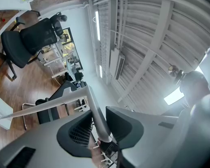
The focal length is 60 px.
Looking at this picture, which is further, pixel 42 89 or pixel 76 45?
pixel 76 45

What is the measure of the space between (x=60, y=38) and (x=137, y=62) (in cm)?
313.5

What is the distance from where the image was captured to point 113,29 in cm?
176.6

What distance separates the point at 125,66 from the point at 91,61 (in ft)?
10.621

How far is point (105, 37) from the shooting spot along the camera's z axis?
2.859m

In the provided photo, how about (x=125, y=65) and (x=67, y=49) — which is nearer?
(x=125, y=65)

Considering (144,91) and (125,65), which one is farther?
(125,65)

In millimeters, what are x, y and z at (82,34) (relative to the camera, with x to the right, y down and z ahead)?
(-1284, -2925, 2782)

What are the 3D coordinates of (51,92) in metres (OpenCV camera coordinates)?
(-1.676, 0.334, 1.551)

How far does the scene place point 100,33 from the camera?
2.880 metres

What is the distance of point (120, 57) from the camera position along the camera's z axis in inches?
84.41

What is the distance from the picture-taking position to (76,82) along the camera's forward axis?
3730mm

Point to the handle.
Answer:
(97,114)

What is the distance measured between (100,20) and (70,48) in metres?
2.529

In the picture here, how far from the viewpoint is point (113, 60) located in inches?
101.25

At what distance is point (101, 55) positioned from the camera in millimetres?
4305

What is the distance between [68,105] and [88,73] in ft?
12.051

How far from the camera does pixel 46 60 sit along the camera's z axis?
62.76 inches
